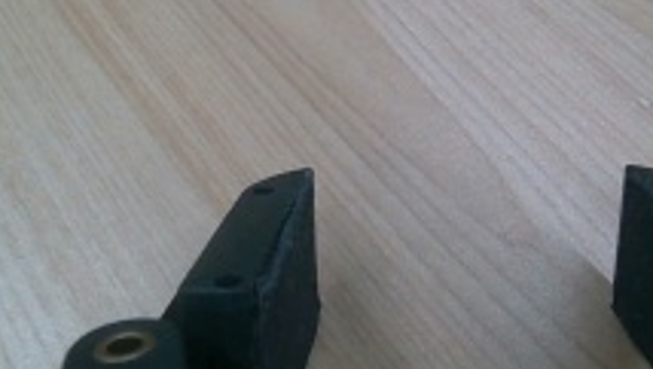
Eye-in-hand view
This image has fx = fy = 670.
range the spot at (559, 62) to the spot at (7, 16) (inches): 5
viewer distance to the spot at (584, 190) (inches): 4
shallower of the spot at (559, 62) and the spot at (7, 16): spot at (559, 62)
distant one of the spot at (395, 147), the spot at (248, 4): spot at (248, 4)
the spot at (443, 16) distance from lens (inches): 5
